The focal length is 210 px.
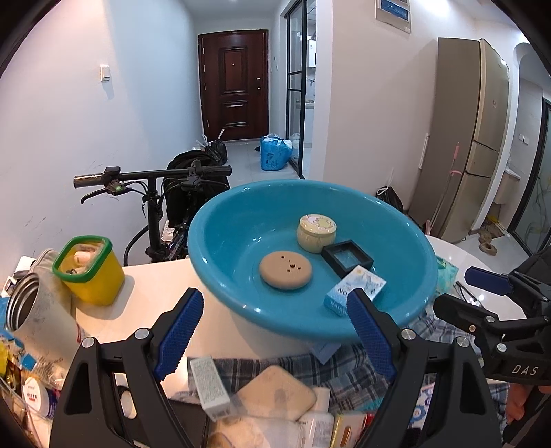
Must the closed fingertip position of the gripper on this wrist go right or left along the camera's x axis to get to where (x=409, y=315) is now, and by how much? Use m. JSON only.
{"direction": "right", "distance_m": 0.121}

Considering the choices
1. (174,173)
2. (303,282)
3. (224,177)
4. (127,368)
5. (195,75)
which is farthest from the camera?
(195,75)

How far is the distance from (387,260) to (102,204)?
1.106m

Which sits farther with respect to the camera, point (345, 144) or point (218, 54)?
point (218, 54)

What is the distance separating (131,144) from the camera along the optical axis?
39.22 inches

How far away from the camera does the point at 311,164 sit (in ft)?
5.352

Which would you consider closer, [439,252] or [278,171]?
[439,252]

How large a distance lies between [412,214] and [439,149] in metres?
0.684

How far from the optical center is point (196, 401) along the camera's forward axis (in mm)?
162

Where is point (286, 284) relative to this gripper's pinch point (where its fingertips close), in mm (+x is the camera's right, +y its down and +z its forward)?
(15, 38, 165)

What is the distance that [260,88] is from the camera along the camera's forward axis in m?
3.074

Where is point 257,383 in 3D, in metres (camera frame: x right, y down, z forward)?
(-0.020, 0.168, 0.193)

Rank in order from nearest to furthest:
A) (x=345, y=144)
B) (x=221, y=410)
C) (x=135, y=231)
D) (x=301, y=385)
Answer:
(x=221, y=410)
(x=301, y=385)
(x=135, y=231)
(x=345, y=144)

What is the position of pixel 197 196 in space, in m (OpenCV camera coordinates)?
(-0.377, -0.175, 0.968)

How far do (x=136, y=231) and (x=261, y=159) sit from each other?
71.73 inches

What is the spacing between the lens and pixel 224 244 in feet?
0.979

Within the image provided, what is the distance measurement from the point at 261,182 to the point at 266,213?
0.199 ft

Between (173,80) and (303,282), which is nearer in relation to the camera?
(303,282)

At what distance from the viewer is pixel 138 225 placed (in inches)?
44.21

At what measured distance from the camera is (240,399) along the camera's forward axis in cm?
17.4

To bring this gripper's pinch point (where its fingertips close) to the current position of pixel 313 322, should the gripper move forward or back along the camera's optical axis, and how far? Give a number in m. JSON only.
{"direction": "forward", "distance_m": 0.020}

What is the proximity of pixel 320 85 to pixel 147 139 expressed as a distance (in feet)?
4.190

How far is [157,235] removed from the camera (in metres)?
0.591

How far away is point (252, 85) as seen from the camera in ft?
9.931

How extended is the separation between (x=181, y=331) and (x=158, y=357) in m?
0.021

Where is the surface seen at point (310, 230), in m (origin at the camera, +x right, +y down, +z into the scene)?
(0.059, -0.004, 0.358)

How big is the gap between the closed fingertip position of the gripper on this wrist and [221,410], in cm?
13.9
